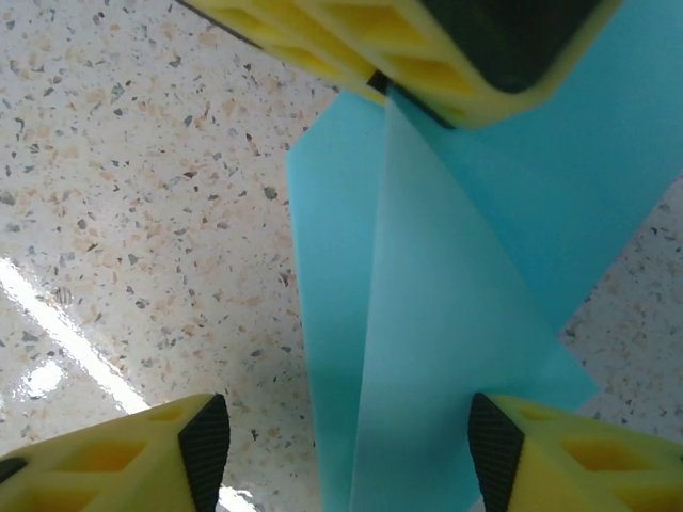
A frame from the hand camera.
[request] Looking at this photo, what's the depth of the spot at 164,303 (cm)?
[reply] about 11.4 centimetres
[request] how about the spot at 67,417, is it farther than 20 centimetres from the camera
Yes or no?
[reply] no
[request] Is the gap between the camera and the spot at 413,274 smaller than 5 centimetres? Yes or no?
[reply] no
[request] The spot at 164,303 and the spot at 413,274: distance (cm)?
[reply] about 6.9 centimetres
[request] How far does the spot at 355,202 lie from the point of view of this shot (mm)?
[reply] about 120 millimetres
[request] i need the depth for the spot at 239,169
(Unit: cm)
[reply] about 11.8 centimetres
